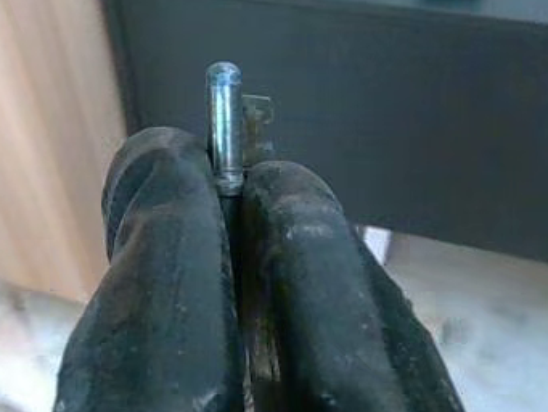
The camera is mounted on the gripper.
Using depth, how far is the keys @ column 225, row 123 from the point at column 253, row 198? About 1.6 centimeters apart.
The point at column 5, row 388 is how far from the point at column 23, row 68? Just about 57.6 centimeters.
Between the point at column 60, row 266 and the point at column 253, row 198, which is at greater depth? Probably the point at column 60, row 266.
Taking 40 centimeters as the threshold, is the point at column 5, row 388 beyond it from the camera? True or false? true
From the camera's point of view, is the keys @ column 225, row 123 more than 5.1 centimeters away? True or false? true
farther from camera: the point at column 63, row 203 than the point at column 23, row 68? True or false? true
